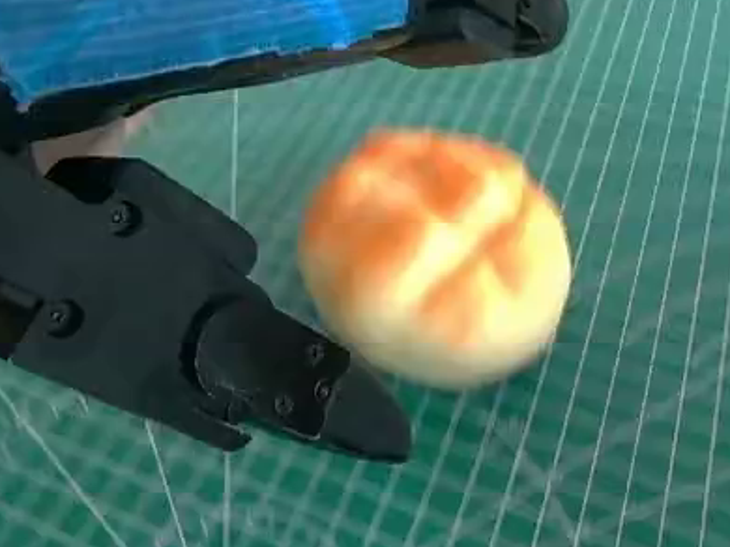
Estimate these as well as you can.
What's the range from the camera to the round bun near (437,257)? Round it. 19 cm
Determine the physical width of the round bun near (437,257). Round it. 8 cm
